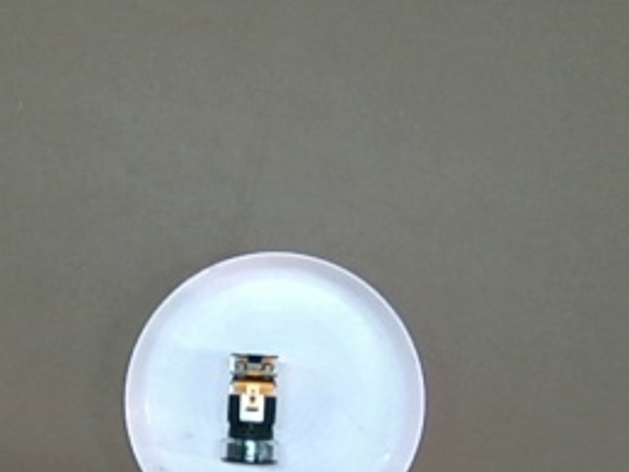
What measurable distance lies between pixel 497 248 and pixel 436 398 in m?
0.101

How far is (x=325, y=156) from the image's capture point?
1.987 feet

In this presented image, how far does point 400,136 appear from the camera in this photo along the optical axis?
60.9 cm

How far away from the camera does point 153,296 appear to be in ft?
1.942

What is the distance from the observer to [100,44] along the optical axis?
0.605 metres

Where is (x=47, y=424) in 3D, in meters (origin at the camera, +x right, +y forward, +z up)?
(-0.172, 0.580, -0.121)

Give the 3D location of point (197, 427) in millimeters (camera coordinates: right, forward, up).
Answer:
(-74, 578, -120)

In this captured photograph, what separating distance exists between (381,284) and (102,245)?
0.584ft

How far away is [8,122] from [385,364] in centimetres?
28.5

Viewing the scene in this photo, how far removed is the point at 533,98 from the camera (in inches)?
24.24

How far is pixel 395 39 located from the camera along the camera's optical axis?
615mm

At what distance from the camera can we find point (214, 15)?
610mm

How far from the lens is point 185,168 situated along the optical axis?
60.0 cm

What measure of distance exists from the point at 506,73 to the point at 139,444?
1.065ft

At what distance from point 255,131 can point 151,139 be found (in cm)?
6.6

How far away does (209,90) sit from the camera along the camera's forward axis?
60.6 cm

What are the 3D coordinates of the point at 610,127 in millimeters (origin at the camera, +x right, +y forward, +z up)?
(181, 617, 65)

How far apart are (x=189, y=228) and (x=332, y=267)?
0.308ft
